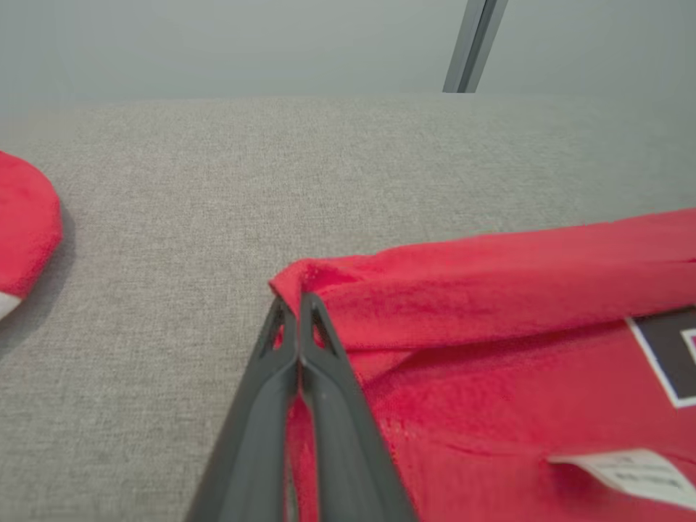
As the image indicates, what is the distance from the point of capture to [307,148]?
242mm

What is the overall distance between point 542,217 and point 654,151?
15.3 centimetres

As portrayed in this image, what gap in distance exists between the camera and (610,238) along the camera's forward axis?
0.181 meters

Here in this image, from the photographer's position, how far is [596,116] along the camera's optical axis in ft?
1.075

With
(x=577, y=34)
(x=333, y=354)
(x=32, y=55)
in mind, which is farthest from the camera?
(x=577, y=34)

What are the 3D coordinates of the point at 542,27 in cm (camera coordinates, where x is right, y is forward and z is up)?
(30.9, 60.5, 37.3)

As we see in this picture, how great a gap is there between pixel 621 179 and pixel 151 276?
28.5 centimetres

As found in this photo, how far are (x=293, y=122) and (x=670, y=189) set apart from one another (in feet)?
0.836

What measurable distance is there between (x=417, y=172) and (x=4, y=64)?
0.646m

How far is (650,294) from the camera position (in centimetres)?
15.5

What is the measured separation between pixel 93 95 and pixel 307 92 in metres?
0.339

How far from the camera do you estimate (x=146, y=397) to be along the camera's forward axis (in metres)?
0.118

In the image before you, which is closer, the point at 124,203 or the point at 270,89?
the point at 124,203

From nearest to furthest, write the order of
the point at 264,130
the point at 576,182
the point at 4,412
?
the point at 4,412 < the point at 576,182 < the point at 264,130

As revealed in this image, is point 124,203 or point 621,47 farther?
point 621,47

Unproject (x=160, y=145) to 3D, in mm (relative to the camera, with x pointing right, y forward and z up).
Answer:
(-128, 234, 80)

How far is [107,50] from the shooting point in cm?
48.8

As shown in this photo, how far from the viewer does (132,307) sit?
0.464ft

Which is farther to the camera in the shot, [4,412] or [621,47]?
[621,47]

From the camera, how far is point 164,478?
0.103 metres

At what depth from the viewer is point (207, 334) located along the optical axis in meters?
0.137

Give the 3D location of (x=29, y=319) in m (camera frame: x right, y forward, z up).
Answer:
(-0.133, 0.132, -0.024)

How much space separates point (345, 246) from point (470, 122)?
18.1 cm
